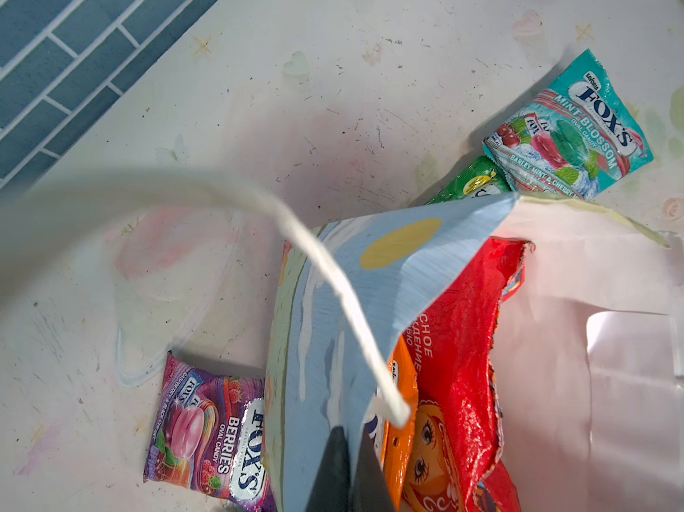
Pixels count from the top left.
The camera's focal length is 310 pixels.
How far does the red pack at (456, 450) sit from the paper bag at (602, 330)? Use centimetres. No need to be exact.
Straight line: 11 cm.
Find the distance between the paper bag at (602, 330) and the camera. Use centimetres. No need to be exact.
Around 18 cm.
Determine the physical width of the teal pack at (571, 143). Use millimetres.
161 mm wide.
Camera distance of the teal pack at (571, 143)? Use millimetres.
That's 336 mm.
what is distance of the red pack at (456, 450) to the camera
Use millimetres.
That's 177 mm.
